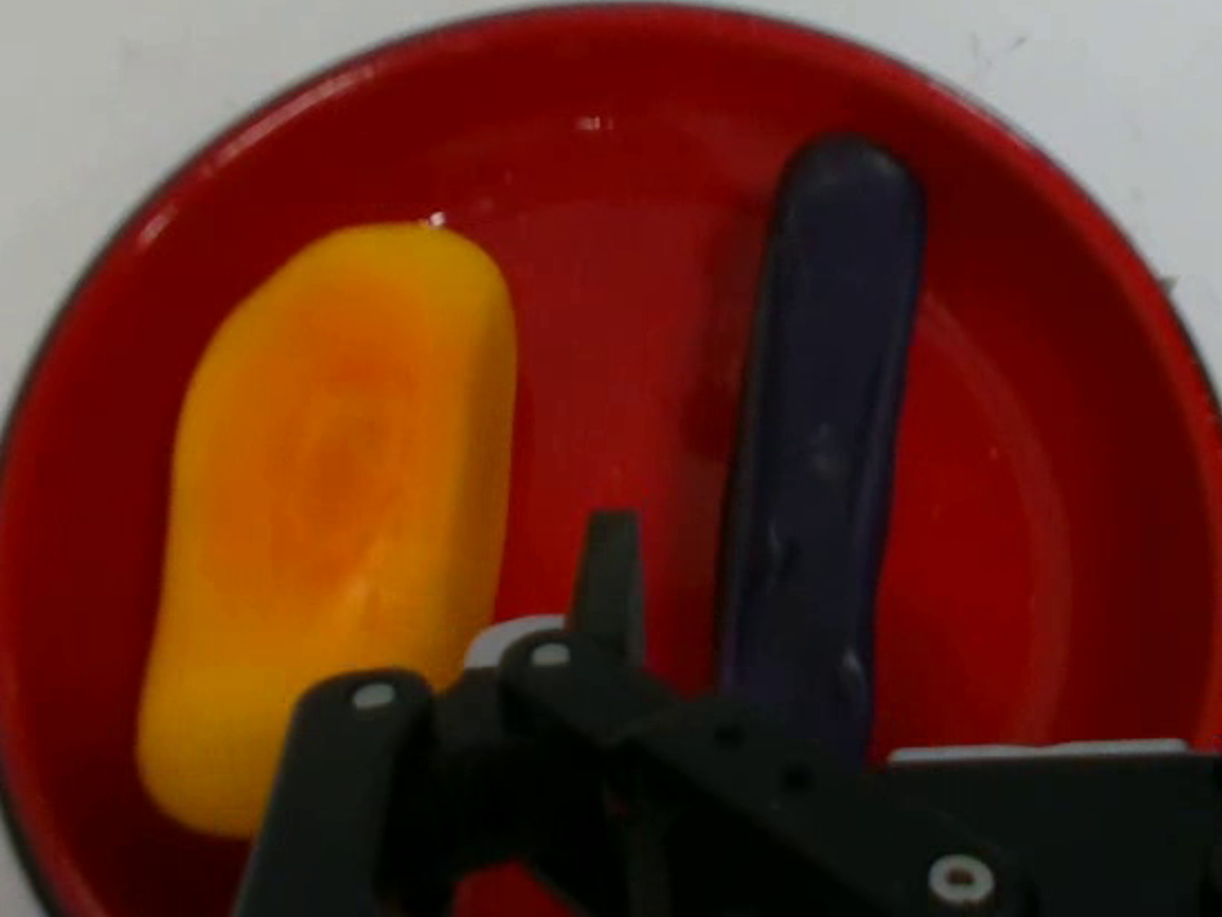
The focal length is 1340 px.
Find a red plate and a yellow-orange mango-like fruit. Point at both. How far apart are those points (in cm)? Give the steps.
Red plate: at (607, 146), depth ≈ 31.8 cm
Yellow-orange mango-like fruit: at (340, 487), depth ≈ 23.8 cm
Offset in the image plane ≈ 8.5 cm
Depth offset = 31.8 - 23.8 = 8.0 cm
Distance = √(offset in the image plane² + depth offset²) = √(8.5² + 8.0²) = 11.7 cm
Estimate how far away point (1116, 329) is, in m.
0.277
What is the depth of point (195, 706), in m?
0.224
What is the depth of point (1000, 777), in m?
0.115
